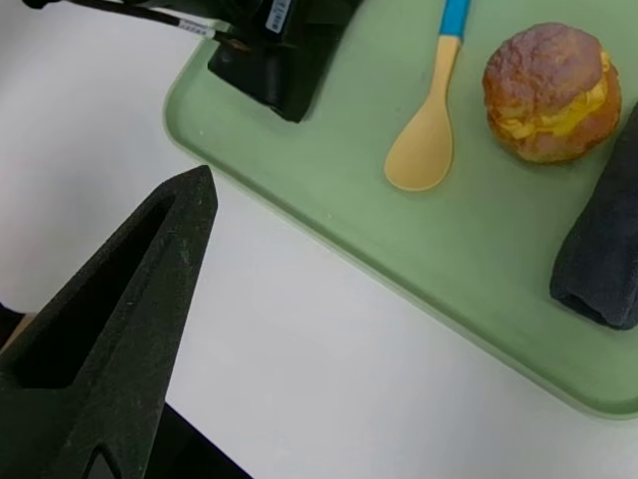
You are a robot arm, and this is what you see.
Operator: Would a gripper nudging the round pastry straight to the image's vertical midline push it right or left?
Robot: left
Operator: In a list sorted by decreasing x-coordinate, would an object exactly at the image centre come before or after the round pastry?
Robot: after
